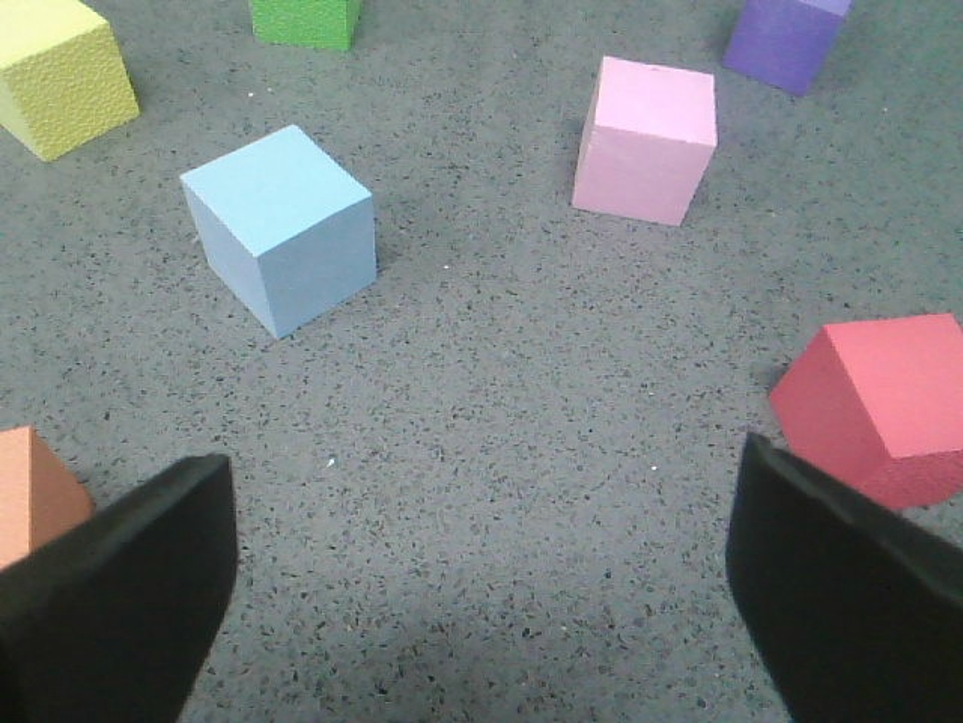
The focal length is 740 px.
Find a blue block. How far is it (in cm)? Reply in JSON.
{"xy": [282, 217], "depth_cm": 31.5}
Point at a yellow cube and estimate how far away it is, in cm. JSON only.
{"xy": [65, 83], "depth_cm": 38.6}
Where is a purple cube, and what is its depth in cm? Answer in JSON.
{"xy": [780, 44], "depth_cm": 48.3}
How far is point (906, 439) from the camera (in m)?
0.28
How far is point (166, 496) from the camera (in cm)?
8.5
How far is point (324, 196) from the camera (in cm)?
32.5
